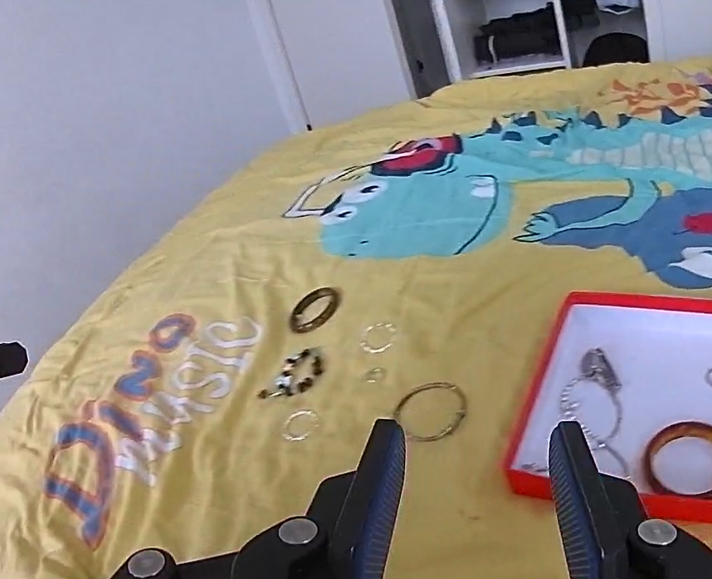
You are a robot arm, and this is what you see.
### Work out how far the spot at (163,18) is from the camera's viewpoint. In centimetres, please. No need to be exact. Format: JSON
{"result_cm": 194}

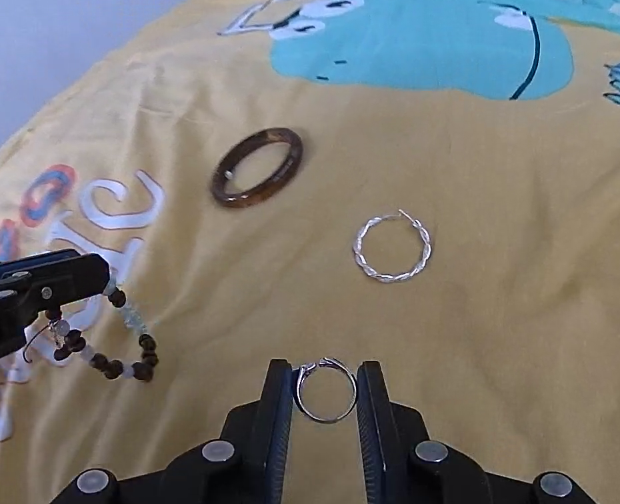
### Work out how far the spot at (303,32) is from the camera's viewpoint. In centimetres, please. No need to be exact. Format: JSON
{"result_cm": 44}

